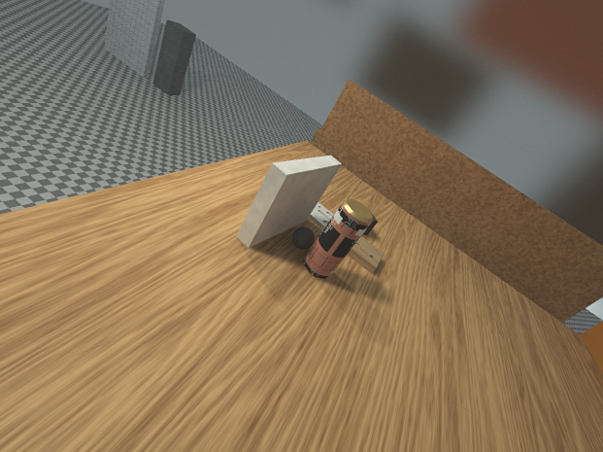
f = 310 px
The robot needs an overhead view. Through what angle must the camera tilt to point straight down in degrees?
60 deg.
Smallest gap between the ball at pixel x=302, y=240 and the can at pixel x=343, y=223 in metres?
0.008 meters.
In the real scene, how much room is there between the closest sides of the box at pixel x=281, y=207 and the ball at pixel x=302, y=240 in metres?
0.019 meters.
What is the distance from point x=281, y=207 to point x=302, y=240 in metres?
0.079 meters.
